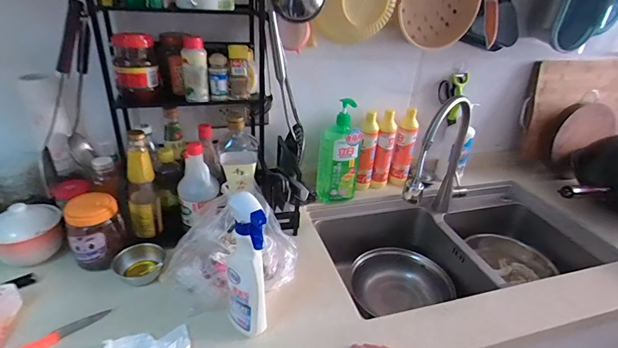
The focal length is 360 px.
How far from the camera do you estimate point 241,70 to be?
2.449ft

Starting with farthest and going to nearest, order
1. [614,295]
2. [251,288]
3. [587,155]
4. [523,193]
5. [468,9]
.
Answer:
[523,193]
[587,155]
[468,9]
[614,295]
[251,288]

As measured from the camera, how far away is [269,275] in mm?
709

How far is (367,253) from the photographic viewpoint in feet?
3.48

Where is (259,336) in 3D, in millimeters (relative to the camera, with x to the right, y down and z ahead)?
(-86, 287, 637)

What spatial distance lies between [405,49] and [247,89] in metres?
0.46

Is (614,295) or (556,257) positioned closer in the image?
(614,295)

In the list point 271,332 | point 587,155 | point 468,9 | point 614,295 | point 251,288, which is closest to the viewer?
point 251,288

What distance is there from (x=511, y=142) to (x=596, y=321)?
2.291ft

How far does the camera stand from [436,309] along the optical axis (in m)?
0.73

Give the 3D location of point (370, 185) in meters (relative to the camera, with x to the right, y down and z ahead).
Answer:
(0.183, 0.033, 1.081)

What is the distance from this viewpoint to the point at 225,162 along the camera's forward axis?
2.576 feet

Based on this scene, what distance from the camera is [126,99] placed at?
0.74 m

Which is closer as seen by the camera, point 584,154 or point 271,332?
point 271,332

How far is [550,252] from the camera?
1080 mm

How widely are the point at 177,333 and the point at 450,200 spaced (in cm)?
84.4

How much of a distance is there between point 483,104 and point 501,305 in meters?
0.86

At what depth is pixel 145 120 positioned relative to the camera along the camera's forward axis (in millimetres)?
846

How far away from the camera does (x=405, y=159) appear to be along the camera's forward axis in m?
1.10

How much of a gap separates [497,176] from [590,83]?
1.489 ft

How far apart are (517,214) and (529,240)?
8.7 cm

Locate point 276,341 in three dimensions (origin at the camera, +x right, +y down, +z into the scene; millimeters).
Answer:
(-58, 296, 639)
